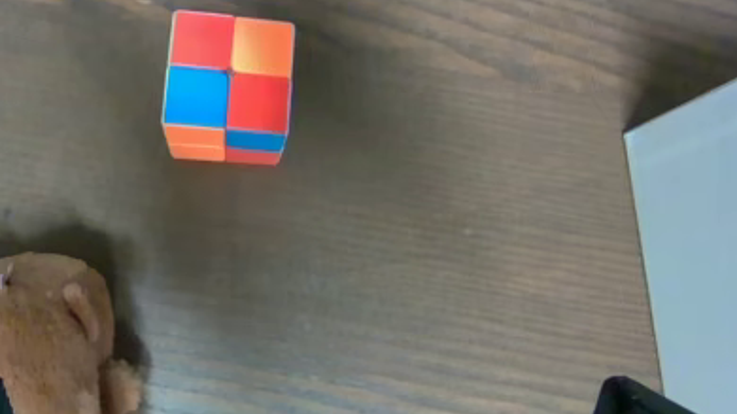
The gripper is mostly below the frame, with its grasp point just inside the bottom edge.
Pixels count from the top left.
Question: For alignment with the cube at pixel column 225, row 108, what lateral step should the arm take (cm)?
Answer: left: 2.6

Question: Should the TCP slide left or right to align with the brown furry plush toy at pixel column 16, row 322?
Answer: left

Question: Tool tip moves 7 centimetres along its heading. Still short of the cube at pixel column 225, row 108 afterwards?
Answer: Yes

Question: What advance is still needed to bring the fingertips level with the brown furry plush toy at pixel column 16, row 322 (cm)?
Answer: 8.6

